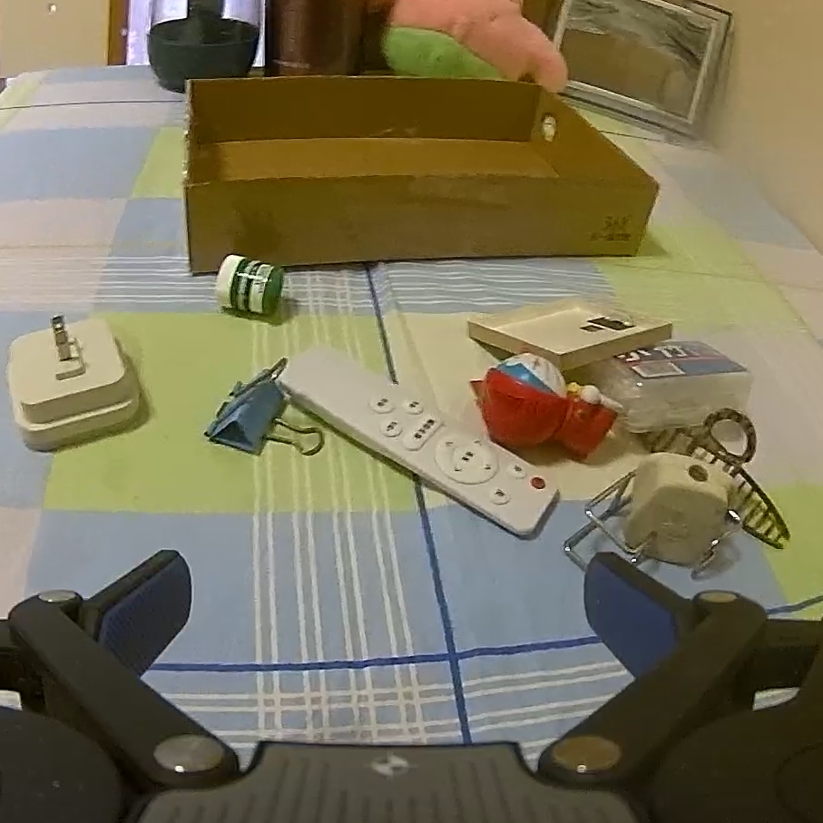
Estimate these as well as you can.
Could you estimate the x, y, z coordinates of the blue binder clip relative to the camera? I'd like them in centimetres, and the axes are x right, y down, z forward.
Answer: (-6.6, 1.3, 31.6)
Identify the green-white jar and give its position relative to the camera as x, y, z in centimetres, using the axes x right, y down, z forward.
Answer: (-7.9, -6.1, 37.7)
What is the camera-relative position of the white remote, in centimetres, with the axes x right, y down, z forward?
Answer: (1.5, 2.1, 31.5)
